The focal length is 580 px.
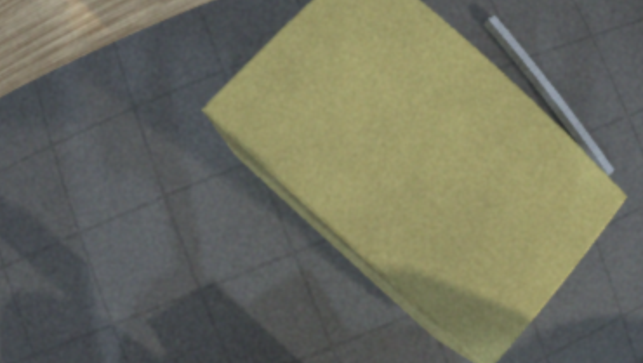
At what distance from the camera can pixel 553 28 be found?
0.719 feet

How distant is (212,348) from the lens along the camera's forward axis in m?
0.200

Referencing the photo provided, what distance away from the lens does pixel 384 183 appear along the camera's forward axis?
142mm

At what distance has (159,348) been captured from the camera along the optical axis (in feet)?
0.655

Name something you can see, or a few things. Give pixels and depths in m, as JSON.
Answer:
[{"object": "box", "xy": [417, 160], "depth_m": 0.143}]

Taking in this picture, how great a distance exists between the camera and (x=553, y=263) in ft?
0.458

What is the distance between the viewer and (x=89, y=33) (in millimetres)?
219
